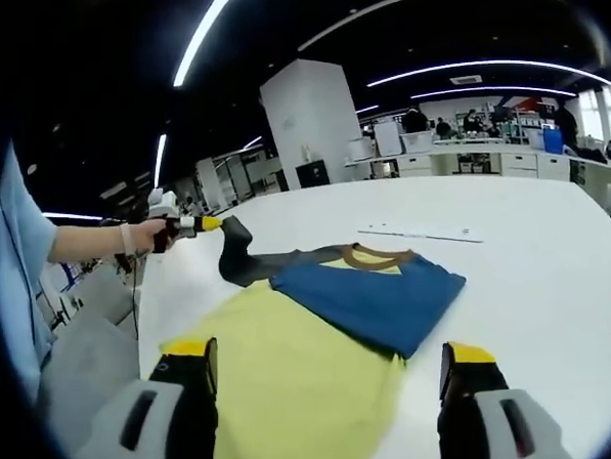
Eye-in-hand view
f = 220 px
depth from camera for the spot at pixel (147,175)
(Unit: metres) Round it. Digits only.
4.5

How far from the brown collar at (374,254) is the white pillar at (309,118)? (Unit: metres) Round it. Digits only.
2.8

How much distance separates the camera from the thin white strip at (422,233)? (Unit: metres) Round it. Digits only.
0.4

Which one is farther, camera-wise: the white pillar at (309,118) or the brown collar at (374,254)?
white pillar

